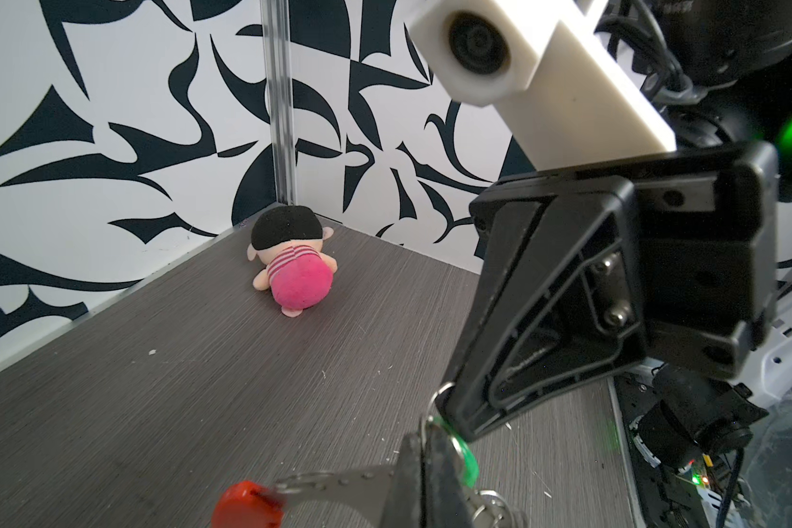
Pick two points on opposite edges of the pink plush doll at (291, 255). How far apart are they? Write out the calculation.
Real size ≈ 17.3 cm
Edge pixels: (285, 205), (298, 314)
Apparent size = √((298 - 285)² + (314 - 205)²) = 110 px
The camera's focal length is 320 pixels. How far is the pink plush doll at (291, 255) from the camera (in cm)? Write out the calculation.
Depth = focal length · real size / apparent size = 320 · 17.3 / 110 = 50.3 cm
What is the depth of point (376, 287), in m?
0.579
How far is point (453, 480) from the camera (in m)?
0.072
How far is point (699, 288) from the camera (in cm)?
10.5
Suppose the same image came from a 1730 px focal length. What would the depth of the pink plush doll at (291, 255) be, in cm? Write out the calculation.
Depth = focal length · real size / apparent size = 1730 · 17.3 / 110 = 272.1 cm
